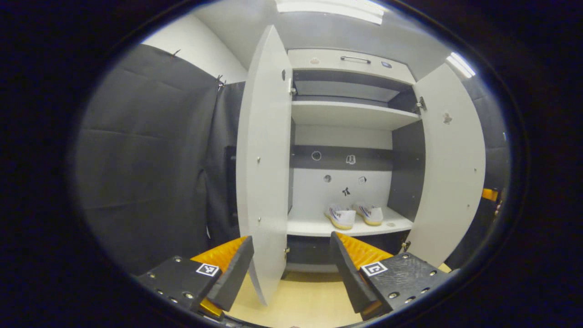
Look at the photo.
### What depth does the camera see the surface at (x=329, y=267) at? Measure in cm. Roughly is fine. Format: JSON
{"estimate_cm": 47}

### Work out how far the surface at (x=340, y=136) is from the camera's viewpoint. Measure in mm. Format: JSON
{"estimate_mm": 676}

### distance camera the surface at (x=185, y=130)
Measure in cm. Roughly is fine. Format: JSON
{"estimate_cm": 74}

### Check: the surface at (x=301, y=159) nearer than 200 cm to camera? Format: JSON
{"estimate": true}

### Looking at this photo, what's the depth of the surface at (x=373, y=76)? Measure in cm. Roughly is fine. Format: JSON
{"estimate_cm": 40}

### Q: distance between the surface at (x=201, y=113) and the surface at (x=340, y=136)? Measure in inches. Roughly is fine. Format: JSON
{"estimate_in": 38}

